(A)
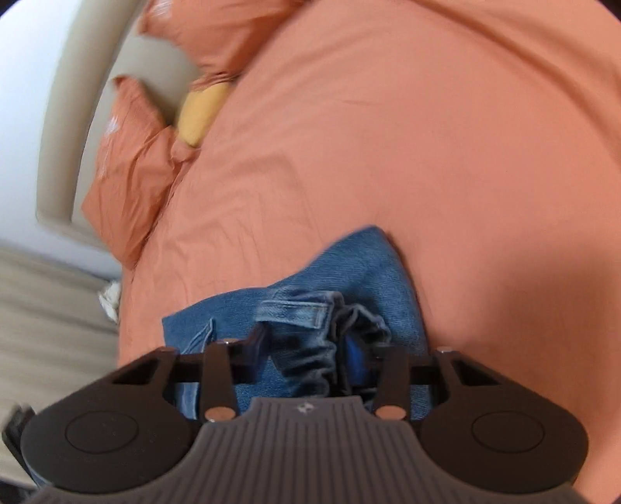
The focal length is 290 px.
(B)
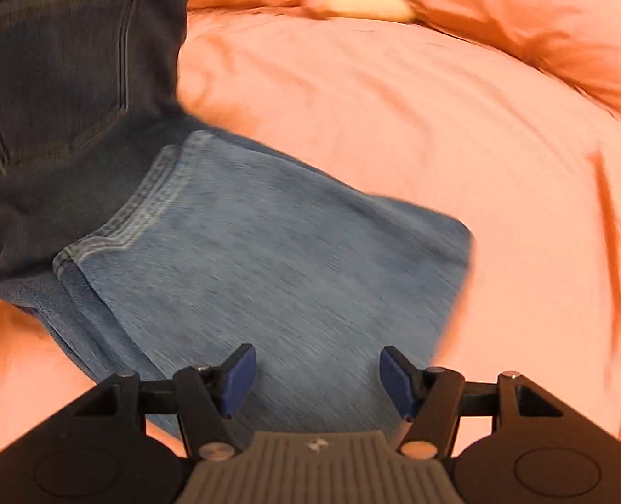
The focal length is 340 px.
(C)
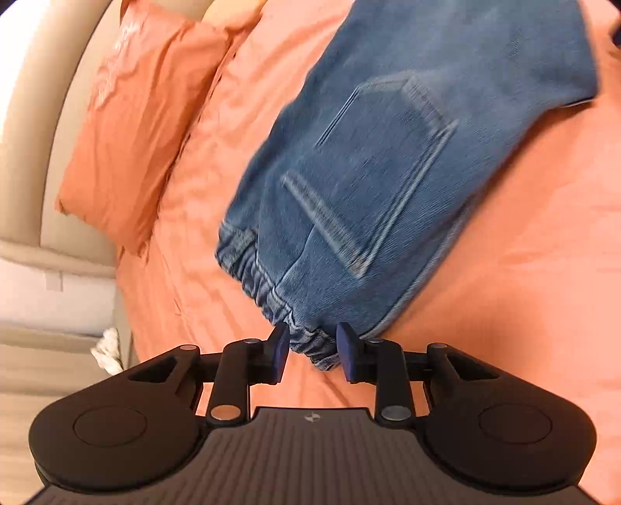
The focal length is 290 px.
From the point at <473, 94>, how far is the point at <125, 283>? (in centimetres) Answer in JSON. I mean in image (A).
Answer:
{"result_cm": 139.7}
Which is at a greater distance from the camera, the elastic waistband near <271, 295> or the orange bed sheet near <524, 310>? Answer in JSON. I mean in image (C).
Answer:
{"result": "elastic waistband"}
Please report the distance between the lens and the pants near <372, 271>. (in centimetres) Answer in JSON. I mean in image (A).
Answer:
{"result_cm": 16.1}
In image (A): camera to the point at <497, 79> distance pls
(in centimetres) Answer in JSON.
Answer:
{"result_cm": 15.2}
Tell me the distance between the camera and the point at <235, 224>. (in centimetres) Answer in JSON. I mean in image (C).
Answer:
{"result_cm": 26.2}
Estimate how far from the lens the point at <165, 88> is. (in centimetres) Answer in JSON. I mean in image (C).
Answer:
{"result_cm": 47.4}
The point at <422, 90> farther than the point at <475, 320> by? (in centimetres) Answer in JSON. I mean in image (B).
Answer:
{"result_cm": 17.7}
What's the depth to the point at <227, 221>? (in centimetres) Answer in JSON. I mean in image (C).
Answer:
{"result_cm": 26.8}
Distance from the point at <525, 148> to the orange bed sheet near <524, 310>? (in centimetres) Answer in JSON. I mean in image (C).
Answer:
{"result_cm": 10.9}
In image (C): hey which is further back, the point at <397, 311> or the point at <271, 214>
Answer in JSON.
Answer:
{"result": "point at <271, 214>"}
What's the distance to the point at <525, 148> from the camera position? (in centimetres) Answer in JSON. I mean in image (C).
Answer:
{"result_cm": 14.6}
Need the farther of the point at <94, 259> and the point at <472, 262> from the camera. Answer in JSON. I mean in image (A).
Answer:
{"result": "point at <94, 259>"}
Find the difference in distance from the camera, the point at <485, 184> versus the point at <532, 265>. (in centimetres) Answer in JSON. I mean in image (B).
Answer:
{"result_cm": 5.4}
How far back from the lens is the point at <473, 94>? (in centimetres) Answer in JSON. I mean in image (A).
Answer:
{"result_cm": 16.9}
